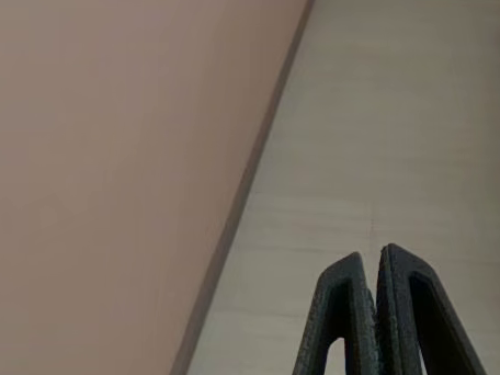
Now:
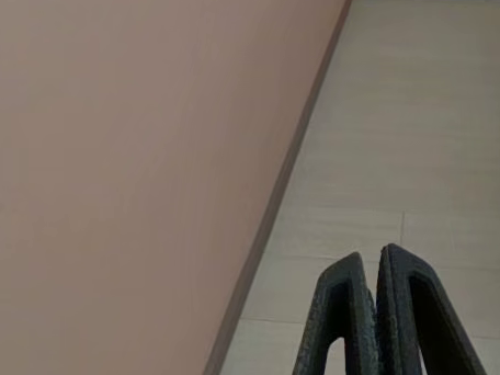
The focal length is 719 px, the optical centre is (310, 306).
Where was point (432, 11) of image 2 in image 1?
[400, 0]
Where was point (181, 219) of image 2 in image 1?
[152, 208]
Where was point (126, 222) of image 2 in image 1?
[97, 210]
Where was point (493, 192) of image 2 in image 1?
[464, 183]
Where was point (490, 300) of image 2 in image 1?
[462, 292]
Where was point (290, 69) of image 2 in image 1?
[260, 55]
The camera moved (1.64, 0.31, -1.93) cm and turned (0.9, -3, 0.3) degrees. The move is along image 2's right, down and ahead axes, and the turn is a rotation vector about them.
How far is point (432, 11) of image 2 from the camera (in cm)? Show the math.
Same point in image 1: (400, 0)
Lens distortion: small
Corrected for the turn = (400, 0) rotated by (-0.9, 3, -0.3) degrees = (436, 10)
Shift in x = 436 − 432 = 4 px, too small to triangulate
Depth ≈ 274.1 cm
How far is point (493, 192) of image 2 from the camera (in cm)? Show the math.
Same point in image 1: (464, 183)
Lens distortion: small
Corrected for the turn = (464, 183) rotated by (-0.9, 3, -0.3) degrees = (503, 192)
Shift in x = 503 − 493 = 10 px
Pixels from centre = 503 − 310 = 193 px
Depth = (focal length × move right − pixels from centre × move ahead) / shift = (719 × 1.64 − 193 × (-1.93)) / 10 = (1179.16 − (-372.49)) / 10 = 1551.65 / 10 = 155.2 cm
